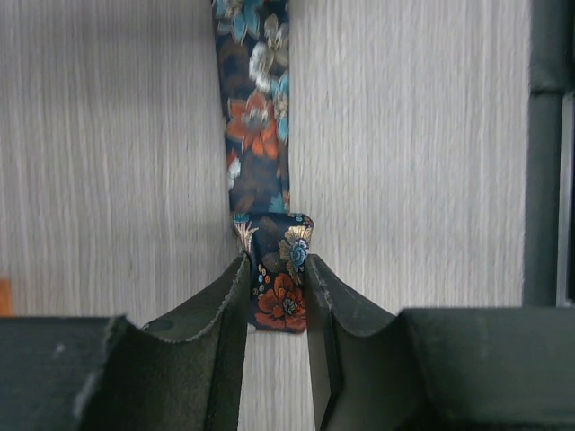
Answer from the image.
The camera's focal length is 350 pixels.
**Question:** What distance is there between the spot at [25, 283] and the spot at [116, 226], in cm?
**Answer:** 6.4cm.

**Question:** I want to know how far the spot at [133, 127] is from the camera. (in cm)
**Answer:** 20.9cm.

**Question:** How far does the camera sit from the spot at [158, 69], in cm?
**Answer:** 20.8cm.

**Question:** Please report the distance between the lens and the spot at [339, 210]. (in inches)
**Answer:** 8.5in.

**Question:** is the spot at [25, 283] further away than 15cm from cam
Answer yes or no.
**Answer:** Yes.

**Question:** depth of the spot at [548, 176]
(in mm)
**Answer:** 220mm.

